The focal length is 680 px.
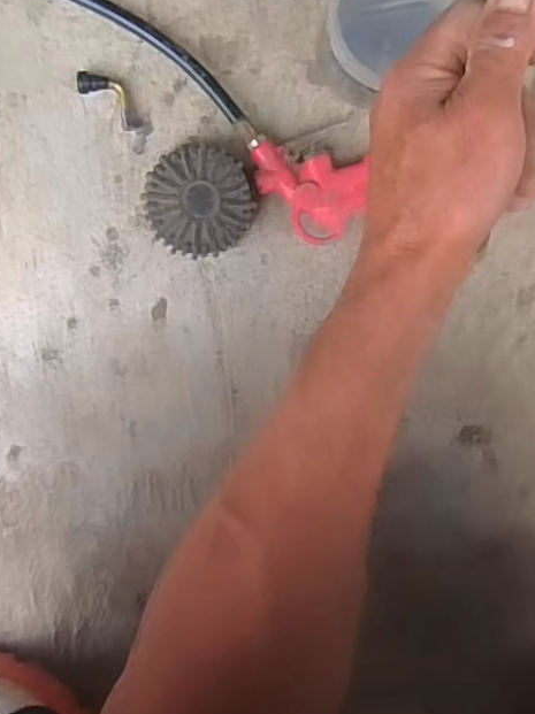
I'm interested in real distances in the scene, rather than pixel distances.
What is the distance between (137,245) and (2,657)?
1.039 ft

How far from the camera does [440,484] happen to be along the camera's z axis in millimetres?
519

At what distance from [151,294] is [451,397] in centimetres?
22.8

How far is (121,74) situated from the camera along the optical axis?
43.7cm

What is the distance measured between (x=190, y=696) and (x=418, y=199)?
0.213 m

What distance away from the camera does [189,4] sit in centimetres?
43.8

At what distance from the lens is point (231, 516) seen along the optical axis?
11.35 inches

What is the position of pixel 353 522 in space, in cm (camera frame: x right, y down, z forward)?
(3.6, 6.8, 29.4)

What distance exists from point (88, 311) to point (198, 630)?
0.250 m

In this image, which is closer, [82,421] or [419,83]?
[419,83]

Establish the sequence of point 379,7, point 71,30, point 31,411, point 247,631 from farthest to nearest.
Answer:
point 31,411 > point 71,30 > point 379,7 > point 247,631

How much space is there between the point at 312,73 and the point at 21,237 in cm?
22.4

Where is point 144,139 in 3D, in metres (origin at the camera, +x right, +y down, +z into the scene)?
(-0.082, -0.146, 0.444)

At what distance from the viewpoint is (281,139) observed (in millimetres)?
455

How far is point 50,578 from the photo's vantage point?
509 millimetres

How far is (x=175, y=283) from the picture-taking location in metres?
0.463

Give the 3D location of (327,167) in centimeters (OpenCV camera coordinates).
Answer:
(3.9, -12.6, 44.0)

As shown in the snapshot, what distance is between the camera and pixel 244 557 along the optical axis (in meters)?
0.277

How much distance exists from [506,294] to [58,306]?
0.314m

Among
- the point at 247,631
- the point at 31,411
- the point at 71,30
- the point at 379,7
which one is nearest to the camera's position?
the point at 247,631

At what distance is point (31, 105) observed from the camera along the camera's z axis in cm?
43.5

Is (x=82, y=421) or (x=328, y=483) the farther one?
(x=82, y=421)

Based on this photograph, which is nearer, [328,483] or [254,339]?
[328,483]
